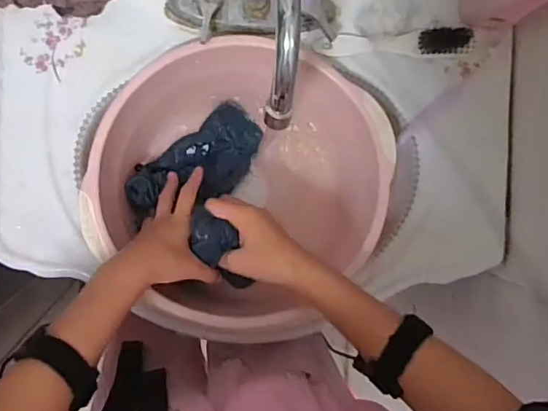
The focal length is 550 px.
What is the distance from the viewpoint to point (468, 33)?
65.0cm

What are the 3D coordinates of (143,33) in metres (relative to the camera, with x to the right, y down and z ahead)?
(-0.149, -0.198, 0.613)

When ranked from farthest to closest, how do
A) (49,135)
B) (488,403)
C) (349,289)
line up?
(49,135), (349,289), (488,403)

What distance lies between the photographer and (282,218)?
2.387 ft

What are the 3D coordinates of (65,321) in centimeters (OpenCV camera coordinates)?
(-16.7, 9.3, 42.6)

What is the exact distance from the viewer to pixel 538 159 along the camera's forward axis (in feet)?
2.068

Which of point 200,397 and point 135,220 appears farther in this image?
point 135,220

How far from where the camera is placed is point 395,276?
679mm

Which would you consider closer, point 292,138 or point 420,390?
point 420,390

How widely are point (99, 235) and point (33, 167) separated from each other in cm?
13.5

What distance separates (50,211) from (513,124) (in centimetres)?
56.5

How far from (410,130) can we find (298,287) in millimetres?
276

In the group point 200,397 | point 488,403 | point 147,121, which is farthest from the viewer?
point 147,121

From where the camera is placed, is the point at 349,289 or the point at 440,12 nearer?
the point at 349,289

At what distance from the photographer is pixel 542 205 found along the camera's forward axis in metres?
0.622

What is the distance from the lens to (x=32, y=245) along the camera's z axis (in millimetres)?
611

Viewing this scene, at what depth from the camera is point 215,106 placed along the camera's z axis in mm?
706

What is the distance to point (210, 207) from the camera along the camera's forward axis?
0.557 metres

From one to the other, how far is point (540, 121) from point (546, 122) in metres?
0.012

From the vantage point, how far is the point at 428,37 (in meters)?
0.654

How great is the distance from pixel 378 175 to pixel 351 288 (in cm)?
15.9

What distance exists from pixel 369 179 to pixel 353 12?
20.2 centimetres

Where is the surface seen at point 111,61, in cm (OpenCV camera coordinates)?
(-18.7, -16.6, 61.4)
